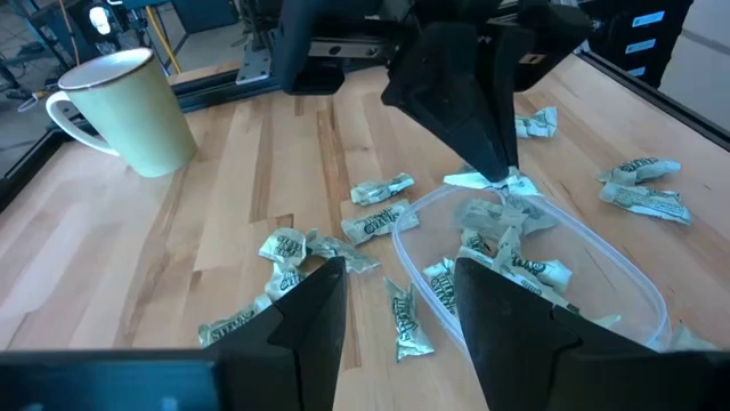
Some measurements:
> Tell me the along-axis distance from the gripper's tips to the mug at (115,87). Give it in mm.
Estimated 271 millimetres.
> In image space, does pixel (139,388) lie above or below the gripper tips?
Pixel (139,388) appears below the gripper tips in the picture.
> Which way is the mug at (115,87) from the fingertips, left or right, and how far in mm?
Approximately 253 millimetres left.
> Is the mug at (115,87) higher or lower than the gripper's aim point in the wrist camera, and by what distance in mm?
It's 45 millimetres up.
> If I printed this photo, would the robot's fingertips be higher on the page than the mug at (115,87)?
No.
